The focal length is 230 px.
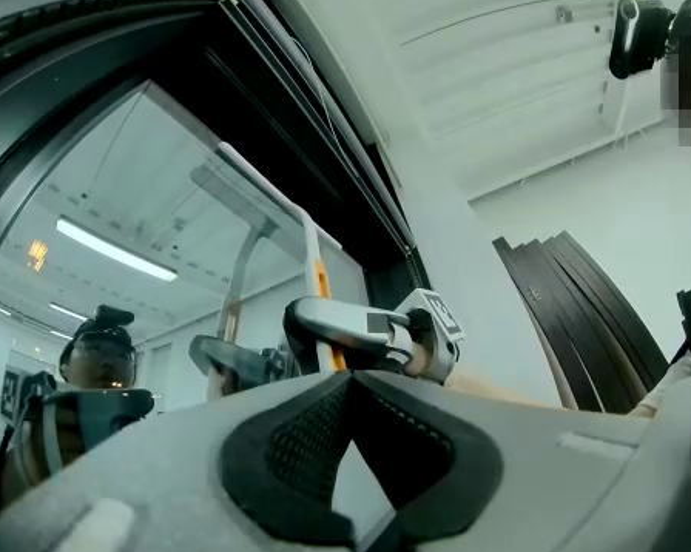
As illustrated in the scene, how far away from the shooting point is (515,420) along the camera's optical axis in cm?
5.6

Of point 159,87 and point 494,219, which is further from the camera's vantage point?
point 494,219

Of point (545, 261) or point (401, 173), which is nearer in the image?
point (545, 261)

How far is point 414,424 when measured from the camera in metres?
0.07

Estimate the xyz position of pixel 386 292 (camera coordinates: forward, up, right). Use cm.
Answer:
(73.7, -5.3, 13.1)

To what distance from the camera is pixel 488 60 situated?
94.7 centimetres

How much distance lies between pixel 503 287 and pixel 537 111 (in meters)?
1.73

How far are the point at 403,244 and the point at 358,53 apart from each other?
0.91m

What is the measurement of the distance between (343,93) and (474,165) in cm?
134.8

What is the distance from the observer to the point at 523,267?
66.0 cm

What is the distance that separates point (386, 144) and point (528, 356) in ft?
3.69

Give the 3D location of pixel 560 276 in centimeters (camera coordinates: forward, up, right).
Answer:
(65.6, -1.6, 76.8)

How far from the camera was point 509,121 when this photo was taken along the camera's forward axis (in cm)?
130.6

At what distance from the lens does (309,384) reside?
9.3 cm

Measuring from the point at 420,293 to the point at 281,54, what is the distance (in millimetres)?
393

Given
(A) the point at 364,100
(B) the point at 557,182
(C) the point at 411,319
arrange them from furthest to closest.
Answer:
(B) the point at 557,182 > (A) the point at 364,100 > (C) the point at 411,319

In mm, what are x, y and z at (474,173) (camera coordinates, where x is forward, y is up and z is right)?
(1732, 871, 1110)

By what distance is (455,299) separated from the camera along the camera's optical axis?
26.08 inches

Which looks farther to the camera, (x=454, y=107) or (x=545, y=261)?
(x=454, y=107)

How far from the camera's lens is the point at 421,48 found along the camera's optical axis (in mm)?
910

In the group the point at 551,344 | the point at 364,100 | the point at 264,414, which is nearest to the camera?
the point at 264,414

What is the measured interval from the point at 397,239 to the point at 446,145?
1331 mm

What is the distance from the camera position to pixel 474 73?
40.38 inches
